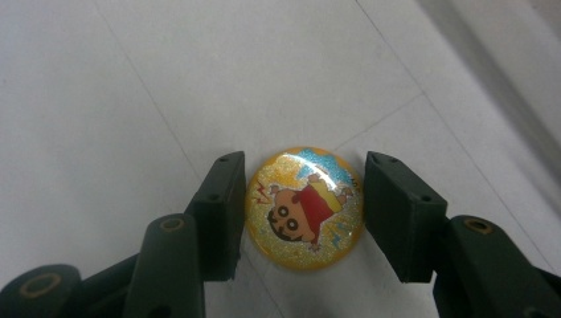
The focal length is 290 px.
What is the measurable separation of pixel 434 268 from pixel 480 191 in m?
0.056

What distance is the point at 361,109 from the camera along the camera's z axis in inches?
4.42

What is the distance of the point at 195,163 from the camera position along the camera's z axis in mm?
110

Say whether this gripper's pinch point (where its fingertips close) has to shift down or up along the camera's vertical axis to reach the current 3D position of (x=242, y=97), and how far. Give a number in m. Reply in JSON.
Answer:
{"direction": "up", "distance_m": 0.031}

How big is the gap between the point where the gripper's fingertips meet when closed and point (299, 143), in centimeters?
1.2

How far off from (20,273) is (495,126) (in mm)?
189

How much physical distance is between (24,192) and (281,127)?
0.330 feet

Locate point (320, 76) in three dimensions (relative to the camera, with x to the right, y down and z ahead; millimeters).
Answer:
(16, -33, 114)

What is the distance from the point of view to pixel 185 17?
0.384 feet

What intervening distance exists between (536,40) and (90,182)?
186mm

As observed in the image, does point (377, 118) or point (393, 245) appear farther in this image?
point (377, 118)

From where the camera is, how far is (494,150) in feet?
0.364

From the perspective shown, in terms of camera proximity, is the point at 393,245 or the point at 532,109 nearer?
the point at 393,245

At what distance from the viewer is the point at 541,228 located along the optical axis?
10.8 centimetres

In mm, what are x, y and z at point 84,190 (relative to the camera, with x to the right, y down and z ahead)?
(-75, 12, 109)

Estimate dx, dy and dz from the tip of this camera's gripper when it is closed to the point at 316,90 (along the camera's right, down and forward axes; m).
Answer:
(0.006, -0.033, 0.001)

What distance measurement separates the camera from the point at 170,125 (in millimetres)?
112

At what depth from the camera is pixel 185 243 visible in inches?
2.41

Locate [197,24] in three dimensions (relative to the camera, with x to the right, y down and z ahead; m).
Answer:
(-0.033, -0.055, 0.116)

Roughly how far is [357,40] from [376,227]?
0.075 metres

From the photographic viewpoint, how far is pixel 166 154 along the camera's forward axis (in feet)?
0.363

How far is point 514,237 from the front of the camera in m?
0.107

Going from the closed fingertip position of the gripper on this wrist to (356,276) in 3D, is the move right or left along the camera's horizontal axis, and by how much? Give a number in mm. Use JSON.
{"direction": "right", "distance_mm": 19}

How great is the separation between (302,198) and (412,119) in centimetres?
5.9
